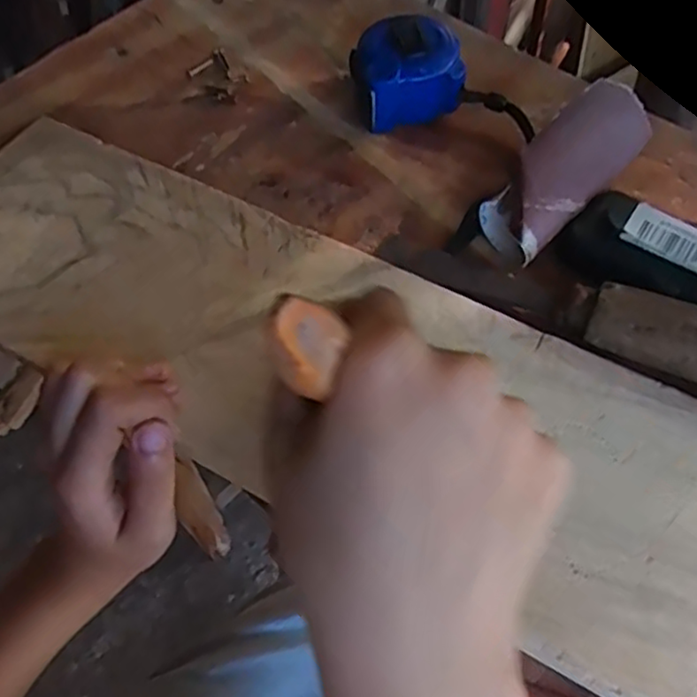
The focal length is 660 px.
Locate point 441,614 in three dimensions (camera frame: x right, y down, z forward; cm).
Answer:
(2.2, 6.4, 15.9)

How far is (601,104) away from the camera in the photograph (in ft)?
1.119

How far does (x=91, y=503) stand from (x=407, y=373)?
6.70 inches

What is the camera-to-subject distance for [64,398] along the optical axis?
0.868 feet

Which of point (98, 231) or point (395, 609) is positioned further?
point (98, 231)

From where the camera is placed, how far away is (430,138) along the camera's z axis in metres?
0.400

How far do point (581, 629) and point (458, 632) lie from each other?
0.114 meters

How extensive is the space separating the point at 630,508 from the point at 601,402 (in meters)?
0.047

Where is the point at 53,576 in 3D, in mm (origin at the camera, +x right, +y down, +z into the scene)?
(-137, 106, 307)

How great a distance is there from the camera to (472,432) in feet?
0.553

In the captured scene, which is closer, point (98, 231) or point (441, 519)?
point (441, 519)

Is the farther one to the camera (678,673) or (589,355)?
(589,355)

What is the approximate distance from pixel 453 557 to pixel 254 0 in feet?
1.447

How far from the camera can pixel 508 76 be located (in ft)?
1.393

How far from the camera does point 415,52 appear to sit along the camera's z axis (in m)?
0.375

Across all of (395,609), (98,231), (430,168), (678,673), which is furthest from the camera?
(430,168)

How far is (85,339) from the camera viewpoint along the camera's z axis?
1.020 ft

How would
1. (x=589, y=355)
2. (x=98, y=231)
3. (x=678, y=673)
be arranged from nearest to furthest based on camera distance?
(x=678, y=673), (x=589, y=355), (x=98, y=231)

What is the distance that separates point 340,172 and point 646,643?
0.276 metres

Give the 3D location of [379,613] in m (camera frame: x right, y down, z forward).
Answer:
(0.008, 0.063, 0.158)

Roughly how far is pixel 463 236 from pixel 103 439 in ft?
0.678

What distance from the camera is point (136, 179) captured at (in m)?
0.362

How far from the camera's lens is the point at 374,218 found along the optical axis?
365 millimetres
